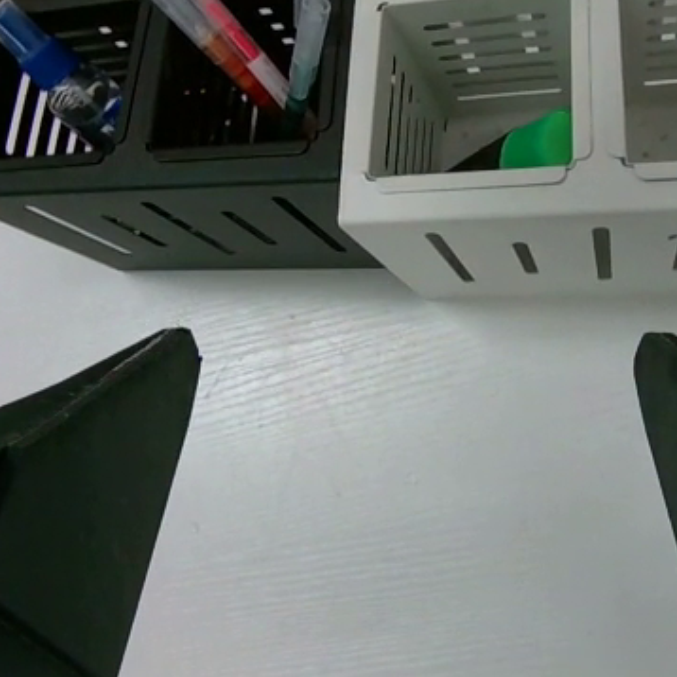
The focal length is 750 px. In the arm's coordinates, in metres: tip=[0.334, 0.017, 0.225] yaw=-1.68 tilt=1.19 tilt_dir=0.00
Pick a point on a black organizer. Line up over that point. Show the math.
Black organizer: at (205, 184)
Where the gripper would land: (535, 432)
Gap right in the picture ≈ -0.111 m
Gap up in the picture ≈ 0.087 m
Picture right, in the arm's axes = (cos(yaw), sin(yaw)) = (cos(-1.68), sin(-1.68)) = (-0.109, -0.994)
Picture up, in the arm's axes = (-sin(yaw), cos(yaw)) = (0.994, -0.109)
Move = gap right × picture right + gap up × picture up = -0.111 × (-0.109, -0.994) + 0.087 × (0.994, -0.109) = (0.099, 0.101) m
Target = tip + move = (0.334, 0.017) + (0.099, 0.101) = (0.433, 0.118) m
Distance to move = √(0.099² + 0.101²) = 0.141 m
Lined up to begin with (within 0.02 m)? 0.141 ≥ 0.02, so no
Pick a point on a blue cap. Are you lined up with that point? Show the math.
Blue cap: at (42, 55)
Where the gripper would land: (535, 432)
Gap right in the picture ≈ -0.204 m
Gap up in the picture ≈ 0.163 m
Picture right, in the arm's axes = (cos(yaw), sin(yaw)) = (cos(-1.68), sin(-1.68)) = (-0.109, -0.994)
Picture up, in the arm's axes = (-sin(yaw), cos(yaw)) = (0.994, -0.109)
Move = gap right × picture right + gap up × picture up = -0.204 × (-0.109, -0.994) + 0.163 × (0.994, -0.109) = (0.184, 0.185) m
Target = tip + move = (0.334, 0.017) + (0.184, 0.185) = (0.518, 0.202) m
Distance to move = √(0.184² + 0.185²) = 0.261 m
Lined up (within 0.02 m)? 0.261 ≥ 0.02, so no
